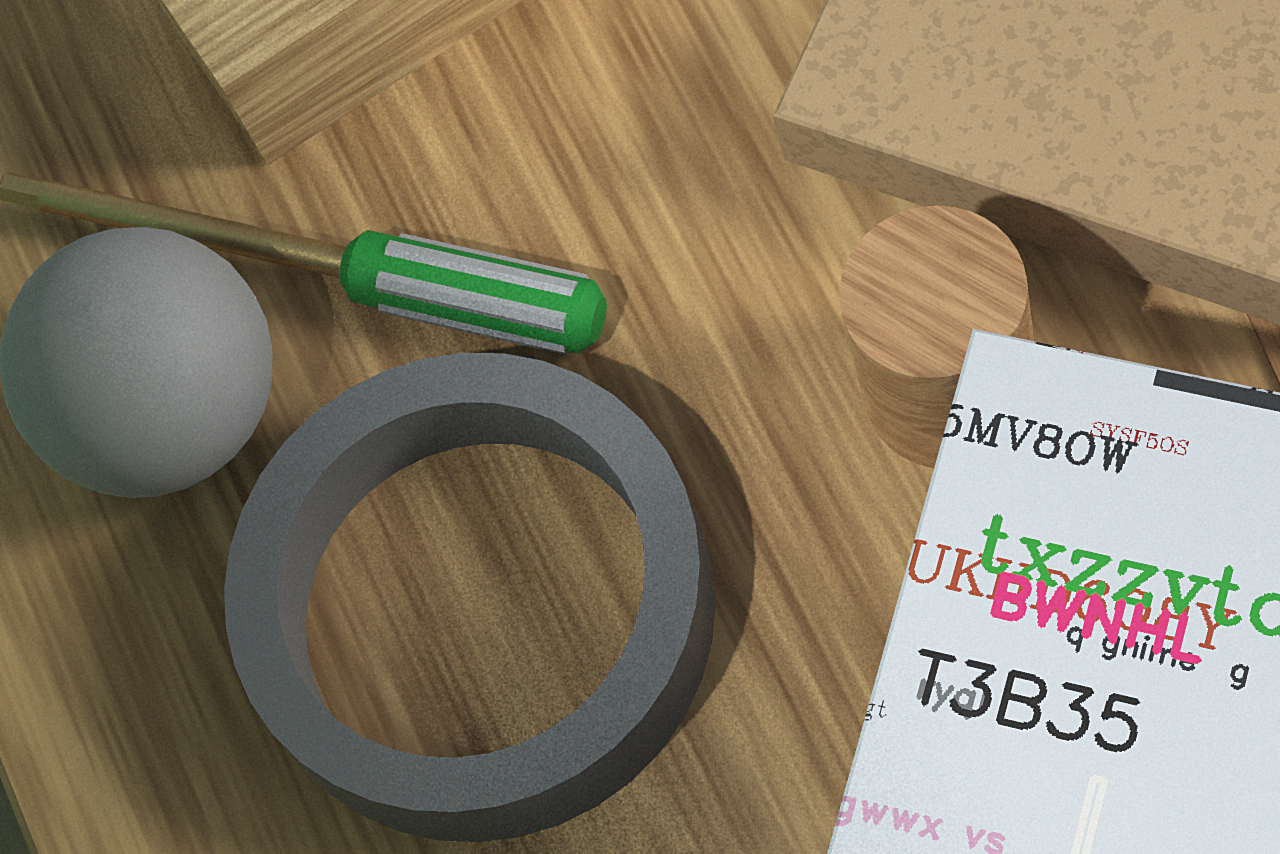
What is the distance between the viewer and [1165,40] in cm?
69.9

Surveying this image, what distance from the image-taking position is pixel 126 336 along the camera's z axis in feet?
2.222

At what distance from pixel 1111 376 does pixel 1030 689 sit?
6.2 centimetres

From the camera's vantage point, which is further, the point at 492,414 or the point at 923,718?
the point at 492,414

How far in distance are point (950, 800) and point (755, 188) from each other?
177mm

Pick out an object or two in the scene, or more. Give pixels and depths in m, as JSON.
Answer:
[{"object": "ball", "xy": [136, 362], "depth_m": 0.677}]

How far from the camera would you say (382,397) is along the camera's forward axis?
69.8cm

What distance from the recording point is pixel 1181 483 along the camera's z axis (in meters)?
0.616

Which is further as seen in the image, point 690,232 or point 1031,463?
point 690,232

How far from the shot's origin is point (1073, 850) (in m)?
0.595

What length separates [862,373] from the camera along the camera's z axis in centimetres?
67.3

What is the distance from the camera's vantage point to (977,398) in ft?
2.062

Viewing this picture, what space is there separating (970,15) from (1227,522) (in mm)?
147

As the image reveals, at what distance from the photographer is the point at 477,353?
69.9cm

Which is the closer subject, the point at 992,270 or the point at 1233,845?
the point at 1233,845

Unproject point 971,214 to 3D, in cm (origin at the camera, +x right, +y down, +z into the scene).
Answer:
(6.5, -4.2, 66.4)

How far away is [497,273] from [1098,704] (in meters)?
0.177

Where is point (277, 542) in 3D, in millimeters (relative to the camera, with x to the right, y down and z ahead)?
(-74, 24, 690)
